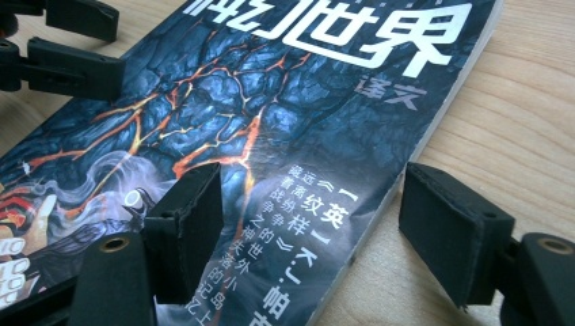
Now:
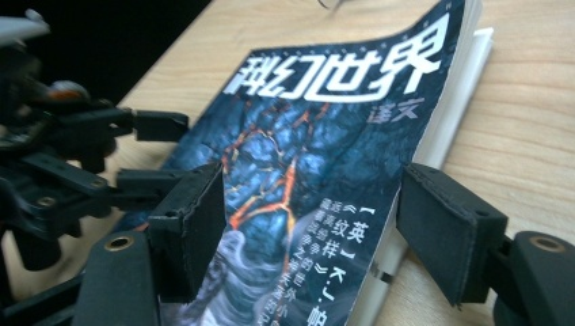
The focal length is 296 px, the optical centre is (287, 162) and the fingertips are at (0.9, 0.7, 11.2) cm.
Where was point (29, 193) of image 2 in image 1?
out of view
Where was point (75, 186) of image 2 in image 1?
out of view
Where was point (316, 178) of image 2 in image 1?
[286, 138]
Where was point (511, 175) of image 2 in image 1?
[484, 170]
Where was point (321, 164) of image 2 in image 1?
[293, 122]
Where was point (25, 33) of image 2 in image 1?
out of view
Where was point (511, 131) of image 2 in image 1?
[492, 125]
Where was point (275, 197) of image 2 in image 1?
[233, 149]
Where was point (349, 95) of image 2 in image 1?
[336, 51]
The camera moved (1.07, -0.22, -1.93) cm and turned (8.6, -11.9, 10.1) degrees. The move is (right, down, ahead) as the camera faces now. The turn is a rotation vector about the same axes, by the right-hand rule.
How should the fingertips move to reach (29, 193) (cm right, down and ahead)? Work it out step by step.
In image 1: out of view, so can't triangulate
Depth ≈ 13.4 cm
Right of the camera = (x - centre x) * depth / focal length = (29 - 287) * 13.4 / 296 = -11.7 cm
Down from the camera = (y - centre y) * depth / focal length = (193 - 162) * 13.4 / 296 = 1.4 cm
From the fingertips = (right, down, depth) - fingertips = (-11.7, 1.4, 13.4) - (0.9, 0.7, 11.2) = (-12.6, 0.7, 2.2) cm
If I closed now, would that point be between the fingertips? no
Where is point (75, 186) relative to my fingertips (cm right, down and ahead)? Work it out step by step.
In image 1: out of view, so can't triangulate
Depth ≈ 14.3 cm
Right of the camera = (x - centre x) * depth / focal length = (75 - 287) * 14.3 / 296 = -10.2 cm
Down from the camera = (y - centre y) * depth / focal length = (186 - 162) * 14.3 / 296 = 1.2 cm
From the fingertips = (right, down, depth) - fingertips = (-10.2, 1.2, 14.3) - (0.9, 0.7, 11.2) = (-11.1, 0.5, 3.1) cm
If I closed now, would that point be between the fingertips? no
